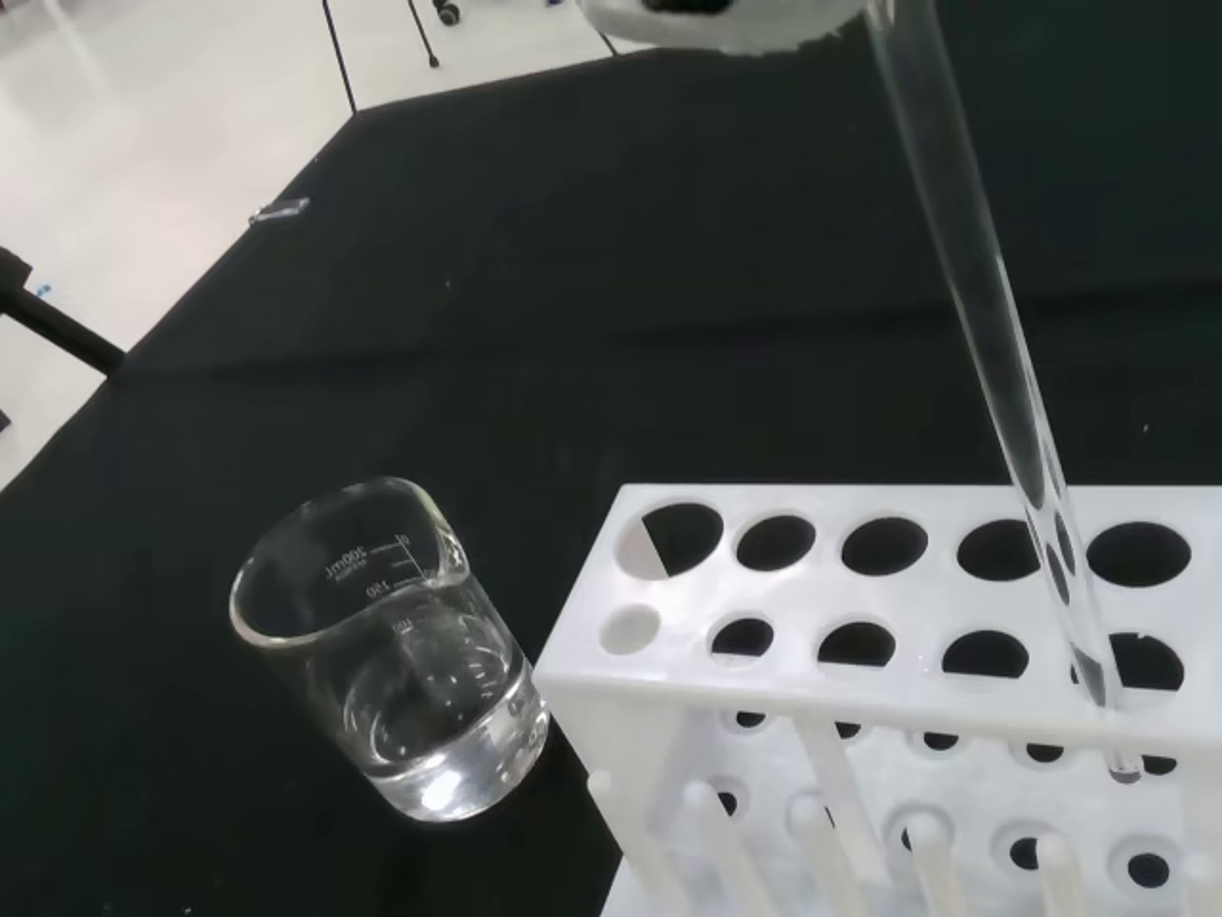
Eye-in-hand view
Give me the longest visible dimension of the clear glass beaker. 11.4 cm or so.
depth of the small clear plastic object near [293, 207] The depth is 84.2 cm.
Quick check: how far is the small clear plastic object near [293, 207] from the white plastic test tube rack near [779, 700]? Approximately 67.8 cm.
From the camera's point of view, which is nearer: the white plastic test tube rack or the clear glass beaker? The white plastic test tube rack is closest.
